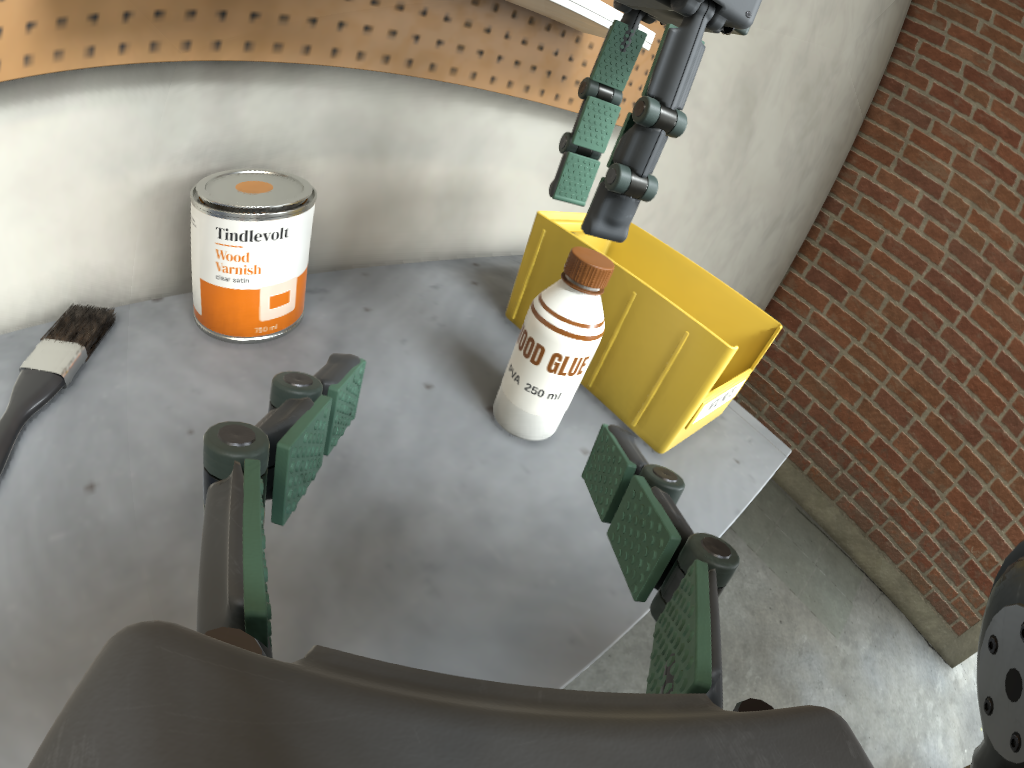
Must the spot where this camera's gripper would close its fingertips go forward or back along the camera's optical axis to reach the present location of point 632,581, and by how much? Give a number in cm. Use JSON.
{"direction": "back", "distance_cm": 3.9}

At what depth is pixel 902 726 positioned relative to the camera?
1078 mm

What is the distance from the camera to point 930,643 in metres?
1.421

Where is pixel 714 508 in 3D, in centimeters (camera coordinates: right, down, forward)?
(17.5, 10.8, 39.1)

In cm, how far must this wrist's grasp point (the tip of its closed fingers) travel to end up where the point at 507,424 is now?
21.4

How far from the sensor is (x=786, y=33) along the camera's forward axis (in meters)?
0.730

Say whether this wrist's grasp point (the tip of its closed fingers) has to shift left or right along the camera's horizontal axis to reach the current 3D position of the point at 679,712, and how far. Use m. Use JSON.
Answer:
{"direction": "right", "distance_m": 0.032}

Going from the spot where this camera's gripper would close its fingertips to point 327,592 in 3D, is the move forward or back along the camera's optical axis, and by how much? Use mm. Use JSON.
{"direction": "forward", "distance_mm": 71}

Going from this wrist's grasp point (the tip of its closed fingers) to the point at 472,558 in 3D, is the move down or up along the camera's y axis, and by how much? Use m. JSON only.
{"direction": "down", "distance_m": 0.088}

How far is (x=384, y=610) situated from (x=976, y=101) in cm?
226.1

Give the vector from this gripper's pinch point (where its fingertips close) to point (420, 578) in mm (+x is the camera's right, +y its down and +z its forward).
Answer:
(-42, 94, 98)

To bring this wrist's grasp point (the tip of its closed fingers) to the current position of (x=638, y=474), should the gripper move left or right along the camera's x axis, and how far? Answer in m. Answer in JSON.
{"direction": "right", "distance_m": 0.054}

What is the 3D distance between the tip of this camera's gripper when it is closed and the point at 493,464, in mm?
193

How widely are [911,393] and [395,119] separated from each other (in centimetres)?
201.4

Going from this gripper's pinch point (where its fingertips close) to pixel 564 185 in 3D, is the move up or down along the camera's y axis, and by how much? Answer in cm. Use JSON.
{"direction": "up", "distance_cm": 15.0}

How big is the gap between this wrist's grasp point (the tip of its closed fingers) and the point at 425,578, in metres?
0.142

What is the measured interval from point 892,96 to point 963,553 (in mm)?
1860

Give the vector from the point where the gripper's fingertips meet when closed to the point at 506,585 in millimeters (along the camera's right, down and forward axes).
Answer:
(8, 103, 112)

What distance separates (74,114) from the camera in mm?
227

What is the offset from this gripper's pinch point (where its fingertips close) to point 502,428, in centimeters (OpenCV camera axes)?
(0.4, 1.6, 22.2)
